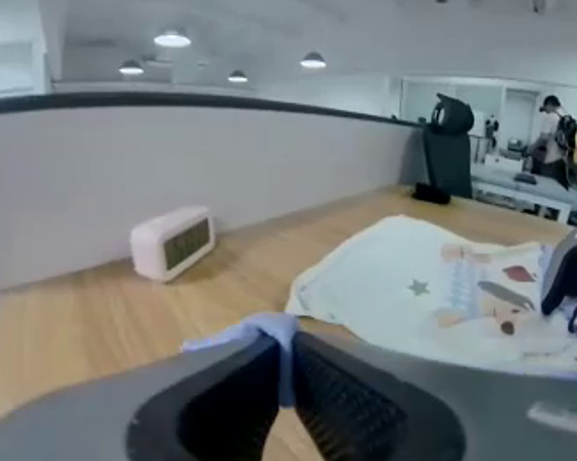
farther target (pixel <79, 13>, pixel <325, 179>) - pixel <79, 13>
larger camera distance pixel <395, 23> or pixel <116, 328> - pixel <395, 23>
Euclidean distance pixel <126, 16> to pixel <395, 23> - 5.26m
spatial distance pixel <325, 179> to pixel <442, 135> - 0.73m
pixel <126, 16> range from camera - 3.60m
